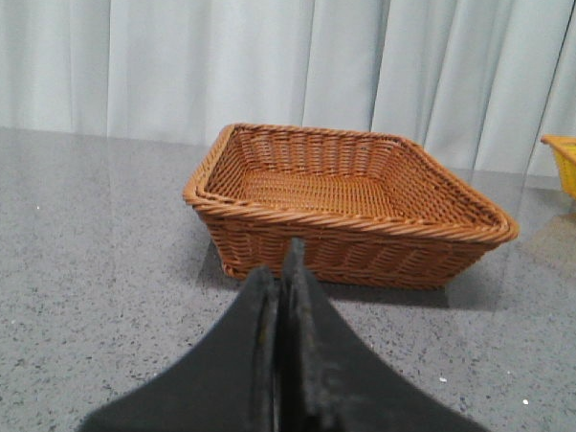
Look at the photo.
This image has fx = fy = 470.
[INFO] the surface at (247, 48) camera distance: 72 cm
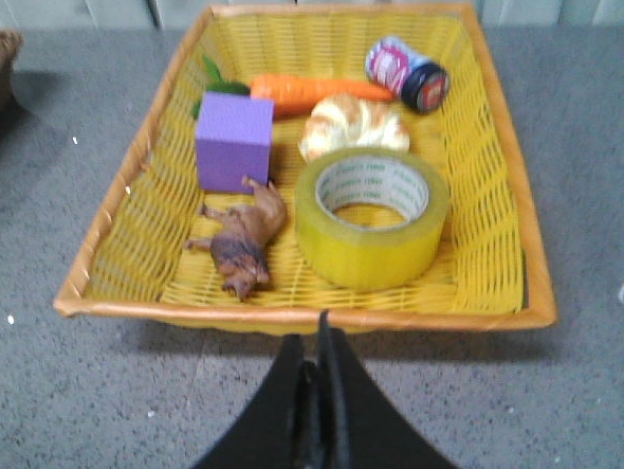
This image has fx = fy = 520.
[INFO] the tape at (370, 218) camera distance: 43 cm
